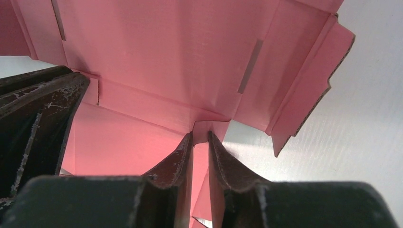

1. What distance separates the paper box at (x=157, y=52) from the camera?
About 13.0 centimetres
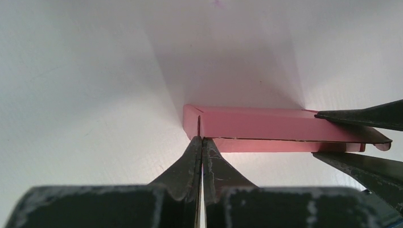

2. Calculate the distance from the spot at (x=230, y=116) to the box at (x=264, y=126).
About 2.2 centimetres
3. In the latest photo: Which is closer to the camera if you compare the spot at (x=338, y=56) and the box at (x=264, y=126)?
The box at (x=264, y=126)
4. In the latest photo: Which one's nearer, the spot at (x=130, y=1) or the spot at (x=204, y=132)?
The spot at (x=204, y=132)
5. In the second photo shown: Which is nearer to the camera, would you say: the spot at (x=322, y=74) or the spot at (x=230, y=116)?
The spot at (x=230, y=116)
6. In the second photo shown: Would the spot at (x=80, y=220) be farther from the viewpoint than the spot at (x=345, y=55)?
No
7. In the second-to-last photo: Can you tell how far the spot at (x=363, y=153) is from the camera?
About 14.0 centimetres
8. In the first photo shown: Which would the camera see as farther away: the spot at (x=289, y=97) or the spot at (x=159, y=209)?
The spot at (x=289, y=97)
